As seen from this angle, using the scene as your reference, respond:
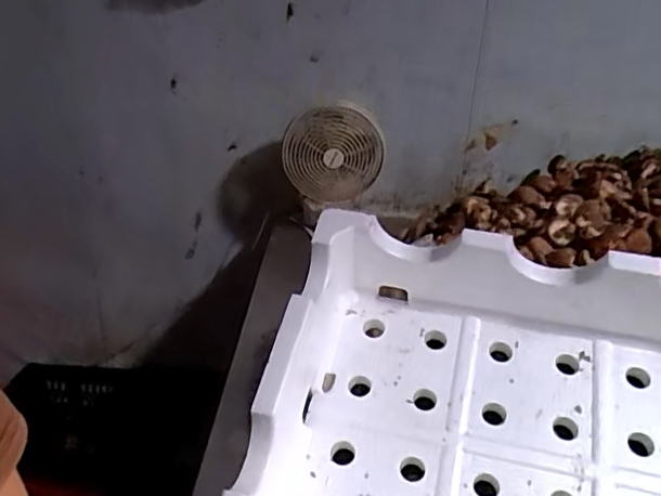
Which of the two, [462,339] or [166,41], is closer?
[462,339]

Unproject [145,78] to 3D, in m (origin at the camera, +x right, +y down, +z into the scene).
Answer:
(-0.415, -0.381, 1.418)

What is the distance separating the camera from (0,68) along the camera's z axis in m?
1.522

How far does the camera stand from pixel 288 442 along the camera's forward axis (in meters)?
0.741

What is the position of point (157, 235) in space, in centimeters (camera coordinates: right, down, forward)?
(-42.5, -3.1, 155.3)

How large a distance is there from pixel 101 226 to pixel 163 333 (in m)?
0.308

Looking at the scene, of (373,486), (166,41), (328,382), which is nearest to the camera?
(373,486)

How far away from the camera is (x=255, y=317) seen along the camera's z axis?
1.428 metres

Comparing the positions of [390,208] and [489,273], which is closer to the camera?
[489,273]

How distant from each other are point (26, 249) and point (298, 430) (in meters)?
1.179

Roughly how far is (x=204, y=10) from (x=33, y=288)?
85.3 centimetres

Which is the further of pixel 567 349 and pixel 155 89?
pixel 155 89

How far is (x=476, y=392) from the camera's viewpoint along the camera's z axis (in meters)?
0.774

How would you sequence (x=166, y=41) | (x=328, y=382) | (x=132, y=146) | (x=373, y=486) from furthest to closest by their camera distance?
(x=132, y=146) → (x=166, y=41) → (x=328, y=382) → (x=373, y=486)

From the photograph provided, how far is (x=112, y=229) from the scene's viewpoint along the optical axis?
1585 millimetres

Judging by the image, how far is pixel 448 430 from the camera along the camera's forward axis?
744 millimetres

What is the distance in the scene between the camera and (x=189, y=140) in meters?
1.464

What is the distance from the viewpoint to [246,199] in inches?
56.25

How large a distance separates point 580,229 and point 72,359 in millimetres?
1324

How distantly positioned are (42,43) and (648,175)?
4.419 feet

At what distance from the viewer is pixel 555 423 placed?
0.745 m

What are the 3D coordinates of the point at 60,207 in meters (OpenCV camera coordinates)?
(-0.683, -0.103, 1.595)

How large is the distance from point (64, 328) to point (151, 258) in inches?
12.80
